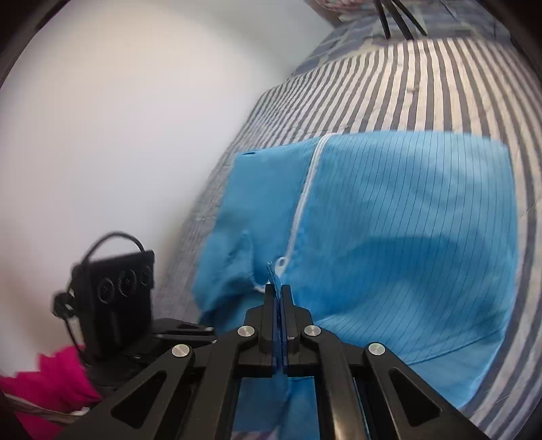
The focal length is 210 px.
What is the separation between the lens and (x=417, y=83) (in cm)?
17.4

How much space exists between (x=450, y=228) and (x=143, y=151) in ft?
2.137

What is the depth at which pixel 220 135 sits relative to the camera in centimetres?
58.0

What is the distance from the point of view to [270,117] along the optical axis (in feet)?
1.423

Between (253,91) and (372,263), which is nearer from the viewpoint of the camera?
(372,263)

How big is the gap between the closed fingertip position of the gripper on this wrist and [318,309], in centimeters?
4.4

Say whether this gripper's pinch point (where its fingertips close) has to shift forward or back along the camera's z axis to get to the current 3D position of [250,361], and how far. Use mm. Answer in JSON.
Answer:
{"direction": "back", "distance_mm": 62}

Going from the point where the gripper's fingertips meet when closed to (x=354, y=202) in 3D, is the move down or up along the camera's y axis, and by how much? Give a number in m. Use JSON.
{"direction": "up", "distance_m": 0.062}

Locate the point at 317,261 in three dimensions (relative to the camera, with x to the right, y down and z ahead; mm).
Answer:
(34, 21, 166)

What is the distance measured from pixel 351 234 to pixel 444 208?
7.1 centimetres

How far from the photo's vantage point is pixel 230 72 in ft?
1.720

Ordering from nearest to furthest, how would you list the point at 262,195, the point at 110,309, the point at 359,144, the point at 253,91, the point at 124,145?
the point at 110,309, the point at 359,144, the point at 262,195, the point at 124,145, the point at 253,91

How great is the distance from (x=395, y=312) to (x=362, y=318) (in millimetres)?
23

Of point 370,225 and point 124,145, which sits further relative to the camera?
point 124,145

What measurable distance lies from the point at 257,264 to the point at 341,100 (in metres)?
0.277

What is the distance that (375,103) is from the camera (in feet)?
0.716

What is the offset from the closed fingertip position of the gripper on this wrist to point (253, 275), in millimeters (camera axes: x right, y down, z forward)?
(-22, 4, 79)

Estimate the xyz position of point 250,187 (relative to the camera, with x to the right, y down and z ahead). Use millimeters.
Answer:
(-32, -63, 273)

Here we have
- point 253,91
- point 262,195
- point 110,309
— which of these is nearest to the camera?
point 110,309

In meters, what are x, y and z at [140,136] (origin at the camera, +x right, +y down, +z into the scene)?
(-0.375, -0.278, 0.458)

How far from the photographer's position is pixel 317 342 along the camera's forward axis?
0.073 m

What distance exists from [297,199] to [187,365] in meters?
0.174

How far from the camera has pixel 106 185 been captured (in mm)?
442

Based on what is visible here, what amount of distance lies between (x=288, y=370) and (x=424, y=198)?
129 millimetres

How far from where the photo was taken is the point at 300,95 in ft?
1.270

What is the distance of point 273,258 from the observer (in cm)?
20.5

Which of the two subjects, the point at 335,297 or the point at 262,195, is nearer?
the point at 335,297
